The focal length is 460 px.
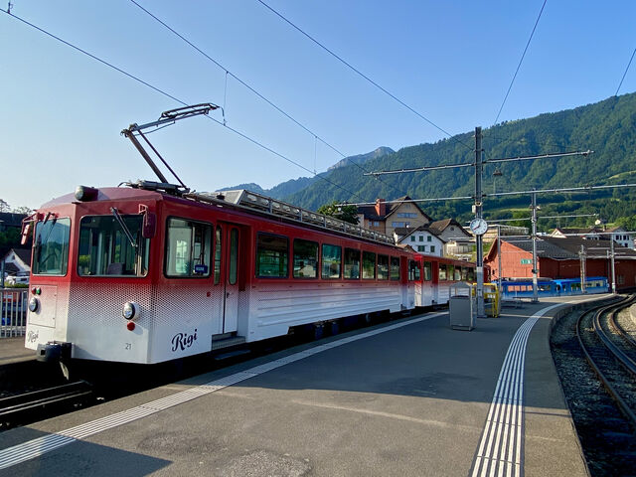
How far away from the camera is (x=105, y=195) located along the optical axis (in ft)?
22.1

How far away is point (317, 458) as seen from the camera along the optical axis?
4047mm

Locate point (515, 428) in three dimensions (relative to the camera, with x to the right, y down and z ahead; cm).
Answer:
(211, 203, 488)

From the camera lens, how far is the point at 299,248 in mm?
10039

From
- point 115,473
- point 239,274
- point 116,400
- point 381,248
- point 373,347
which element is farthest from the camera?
point 381,248

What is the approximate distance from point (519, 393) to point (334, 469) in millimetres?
3720

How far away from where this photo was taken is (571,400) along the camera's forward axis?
26.7 feet

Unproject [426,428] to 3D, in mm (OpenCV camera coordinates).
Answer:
(1153, 2016, 4840)

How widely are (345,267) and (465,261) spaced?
18469mm

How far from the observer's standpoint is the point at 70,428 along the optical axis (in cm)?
463

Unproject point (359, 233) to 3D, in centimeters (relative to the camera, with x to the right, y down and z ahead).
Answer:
(130, -17, 1441)

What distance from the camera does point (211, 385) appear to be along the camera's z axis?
255 inches

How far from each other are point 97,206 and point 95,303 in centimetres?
141

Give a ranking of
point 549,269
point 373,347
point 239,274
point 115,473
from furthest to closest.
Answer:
point 549,269 > point 373,347 > point 239,274 > point 115,473

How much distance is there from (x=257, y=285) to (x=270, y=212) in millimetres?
1808

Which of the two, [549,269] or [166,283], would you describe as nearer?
[166,283]

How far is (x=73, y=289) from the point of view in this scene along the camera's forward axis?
6.54m

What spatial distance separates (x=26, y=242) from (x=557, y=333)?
1917 centimetres

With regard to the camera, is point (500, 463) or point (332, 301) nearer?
point (500, 463)

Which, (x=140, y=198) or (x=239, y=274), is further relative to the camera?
(x=239, y=274)

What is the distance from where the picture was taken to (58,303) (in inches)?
262

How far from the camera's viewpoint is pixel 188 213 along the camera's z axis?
22.6 ft

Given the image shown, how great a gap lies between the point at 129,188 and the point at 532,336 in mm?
11168
